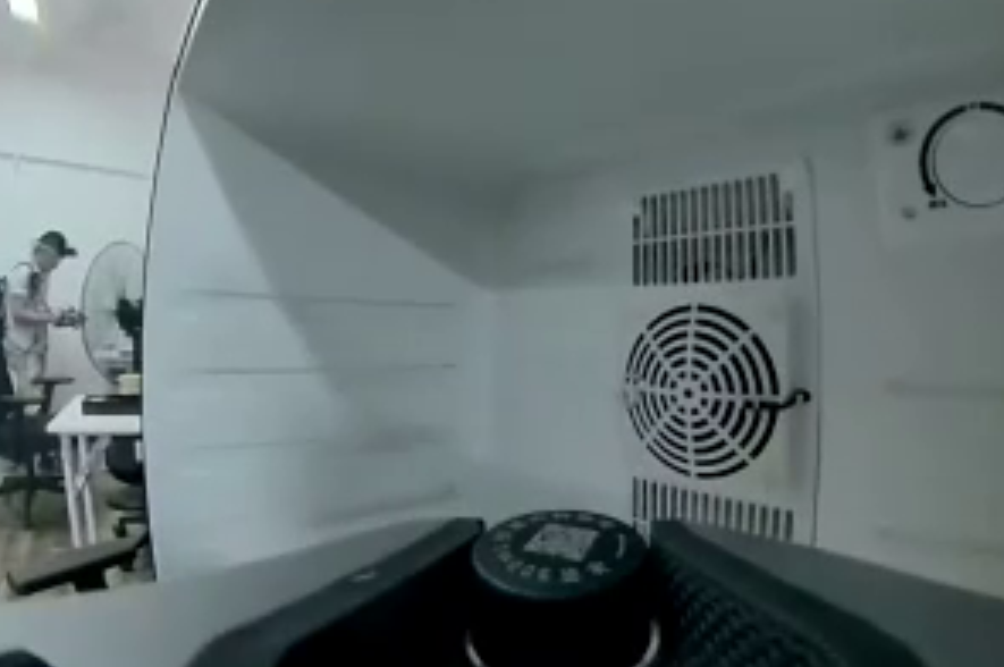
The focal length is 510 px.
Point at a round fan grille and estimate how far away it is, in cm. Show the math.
Location: (709, 382)
Edges: (650, 316), (753, 468)
Span in pixels = √((753 - 650)² + (468 - 316)²) = 184 px
True span ≈ 9.0 cm
Depth = focal length × true span / span in pixels = 510 × 9.0 / 184 = 24.9 cm
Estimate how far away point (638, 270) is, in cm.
27.6
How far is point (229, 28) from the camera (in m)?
0.17
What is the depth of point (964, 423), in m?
0.17
